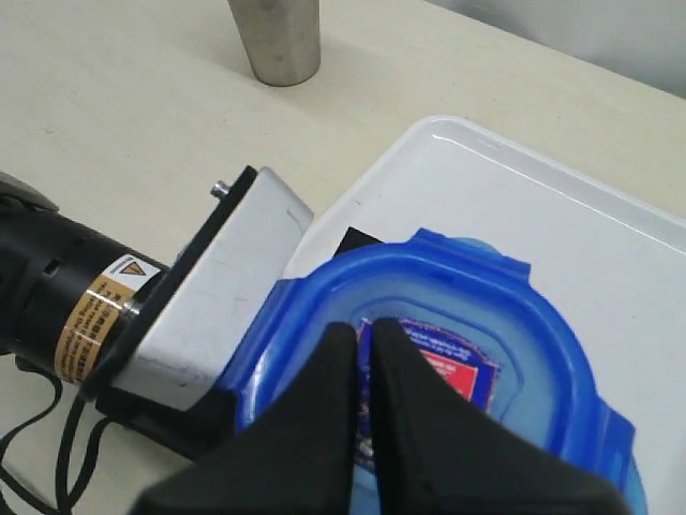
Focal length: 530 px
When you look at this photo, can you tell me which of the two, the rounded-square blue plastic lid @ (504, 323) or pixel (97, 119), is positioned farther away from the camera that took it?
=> Pixel (97, 119).
